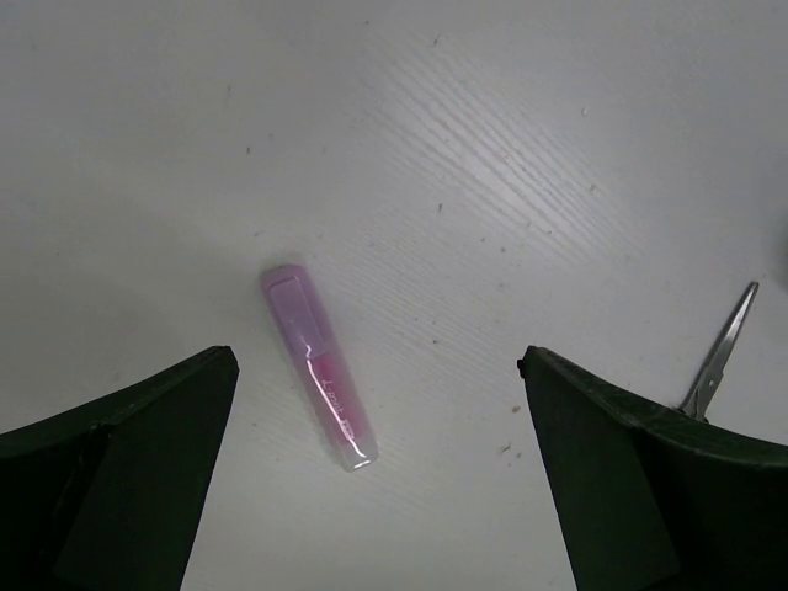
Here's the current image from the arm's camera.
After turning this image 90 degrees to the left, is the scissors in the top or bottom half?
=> Top.
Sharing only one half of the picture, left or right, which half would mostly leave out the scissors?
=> Left.
